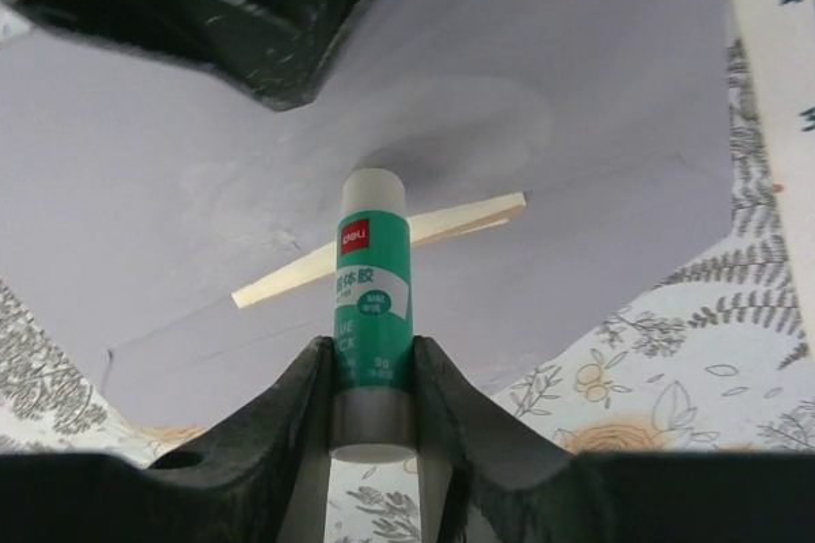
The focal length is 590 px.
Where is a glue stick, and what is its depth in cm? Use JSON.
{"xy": [372, 406], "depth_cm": 12.5}
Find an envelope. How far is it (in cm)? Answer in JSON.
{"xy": [529, 80], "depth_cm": 15.8}
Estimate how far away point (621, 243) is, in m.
0.18
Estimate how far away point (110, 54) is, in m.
0.15
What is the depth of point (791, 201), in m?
0.18
